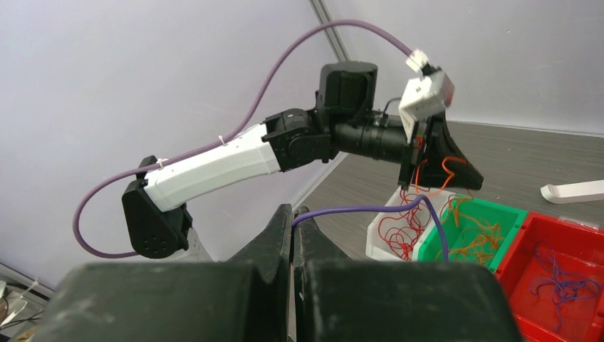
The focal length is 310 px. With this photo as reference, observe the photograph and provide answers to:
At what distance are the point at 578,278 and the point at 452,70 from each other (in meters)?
0.52

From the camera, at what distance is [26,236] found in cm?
66.6

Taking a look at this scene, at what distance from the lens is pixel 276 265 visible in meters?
0.07

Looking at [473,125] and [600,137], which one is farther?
[473,125]

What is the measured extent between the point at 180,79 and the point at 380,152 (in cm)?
58.1

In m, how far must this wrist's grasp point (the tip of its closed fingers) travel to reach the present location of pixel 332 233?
0.67

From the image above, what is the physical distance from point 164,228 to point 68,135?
1.415 feet

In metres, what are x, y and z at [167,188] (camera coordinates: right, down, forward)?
(-0.172, 0.018, 0.403)

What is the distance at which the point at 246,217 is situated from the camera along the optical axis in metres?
0.96

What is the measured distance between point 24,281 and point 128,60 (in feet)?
1.74

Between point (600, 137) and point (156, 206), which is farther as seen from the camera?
point (600, 137)

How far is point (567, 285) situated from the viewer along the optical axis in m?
0.46

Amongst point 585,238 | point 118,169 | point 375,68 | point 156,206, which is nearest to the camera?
point 375,68

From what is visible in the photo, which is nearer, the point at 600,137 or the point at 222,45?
the point at 600,137

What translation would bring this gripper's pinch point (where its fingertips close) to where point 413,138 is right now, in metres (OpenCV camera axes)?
(0.135, -0.060, 0.203)

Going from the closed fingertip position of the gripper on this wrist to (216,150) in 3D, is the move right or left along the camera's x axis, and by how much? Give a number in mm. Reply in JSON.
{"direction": "left", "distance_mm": 105}

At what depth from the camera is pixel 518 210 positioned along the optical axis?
1.664ft

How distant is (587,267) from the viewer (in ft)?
1.54

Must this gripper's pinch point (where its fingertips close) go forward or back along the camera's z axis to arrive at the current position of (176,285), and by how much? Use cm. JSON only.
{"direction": "back", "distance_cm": 11.7}

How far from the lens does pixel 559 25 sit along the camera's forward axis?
55.5 cm

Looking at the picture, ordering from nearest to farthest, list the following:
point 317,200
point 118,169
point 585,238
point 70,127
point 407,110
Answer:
point 407,110 → point 585,238 → point 70,127 → point 118,169 → point 317,200

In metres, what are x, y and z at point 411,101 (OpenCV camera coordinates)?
(0.117, -0.076, 0.318)

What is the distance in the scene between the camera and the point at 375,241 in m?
0.65

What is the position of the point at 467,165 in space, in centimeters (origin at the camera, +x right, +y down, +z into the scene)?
(21.4, -1.2, 38.8)

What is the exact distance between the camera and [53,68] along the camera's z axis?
2.051ft

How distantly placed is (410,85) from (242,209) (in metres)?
0.71

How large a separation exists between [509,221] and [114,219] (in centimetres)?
85.0
